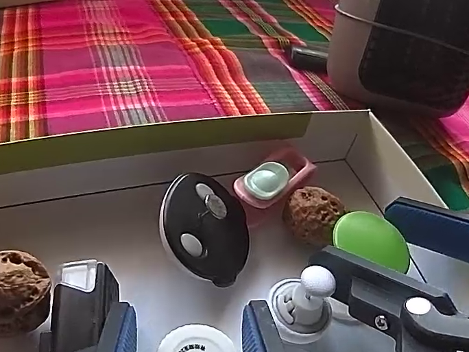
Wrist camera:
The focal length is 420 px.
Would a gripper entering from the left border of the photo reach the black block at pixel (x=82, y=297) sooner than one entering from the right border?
yes

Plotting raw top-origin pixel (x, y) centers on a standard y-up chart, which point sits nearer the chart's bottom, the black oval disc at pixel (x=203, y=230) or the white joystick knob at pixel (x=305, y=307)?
the black oval disc

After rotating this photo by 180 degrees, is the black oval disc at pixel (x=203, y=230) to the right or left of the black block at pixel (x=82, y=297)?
left

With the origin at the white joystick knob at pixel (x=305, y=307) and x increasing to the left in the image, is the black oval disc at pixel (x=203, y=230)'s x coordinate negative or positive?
positive

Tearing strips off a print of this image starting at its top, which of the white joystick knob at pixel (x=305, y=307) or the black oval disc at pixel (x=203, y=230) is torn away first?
the black oval disc

